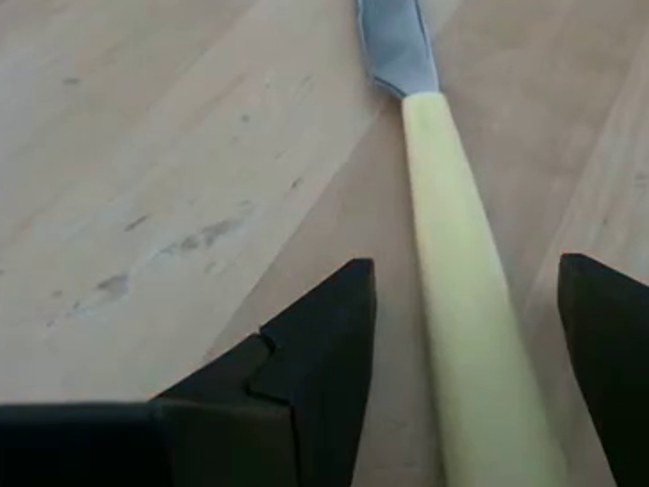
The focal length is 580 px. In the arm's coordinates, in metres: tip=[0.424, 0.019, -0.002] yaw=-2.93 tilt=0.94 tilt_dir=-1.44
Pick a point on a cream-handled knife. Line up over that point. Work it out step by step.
Cream-handled knife: pixel (439, 206)
Where the gripper would land: (460, 275)
Gap right in the picture ~ -0.004 m
Gap up in the picture ~ 0.013 m
Picture right, in the arm's axes = (cos(yaw), sin(yaw)) = (cos(-2.93), sin(-2.93)) = (-0.978, -0.210)
Picture up, in the arm's axes = (-sin(yaw), cos(yaw)) = (0.210, -0.978)
Move = gap right * picture right + gap up * picture up = -0.004 * (-0.978, -0.210) + 0.013 * (0.210, -0.978) = (0.007, -0.012) m
New position = tip + move = (0.424, 0.019) + (0.007, -0.012) = (0.431, 0.007) m
Length of the move = sqrt(0.007**2 + (-0.012)**2) = 0.014 m
Lined up before moving (within 0.02 m)? 0.014 < 0.02, so yes
